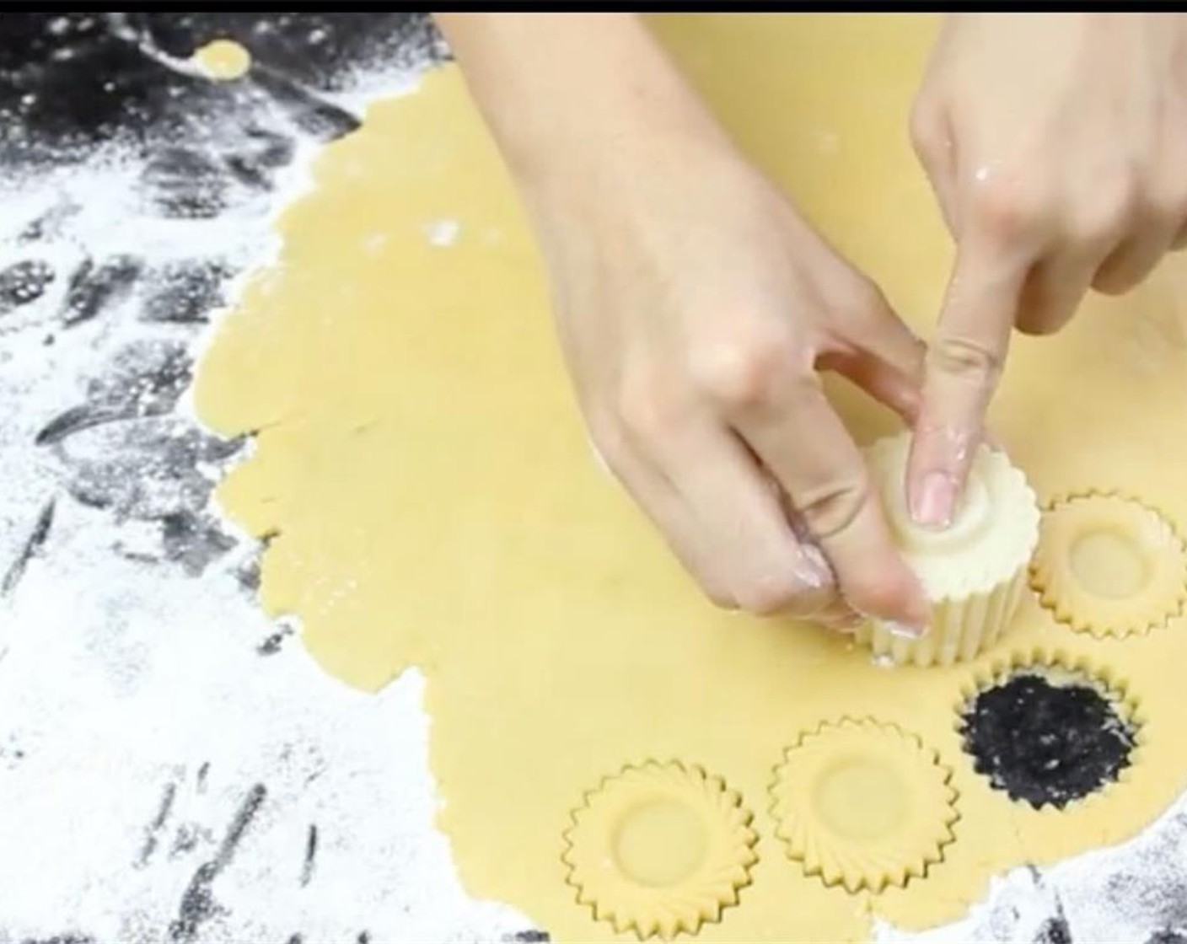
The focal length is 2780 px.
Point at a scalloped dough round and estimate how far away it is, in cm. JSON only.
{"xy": [862, 804], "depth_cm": 73.9}
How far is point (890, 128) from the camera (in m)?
0.866
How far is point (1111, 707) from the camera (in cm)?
75.3
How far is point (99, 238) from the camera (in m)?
0.889
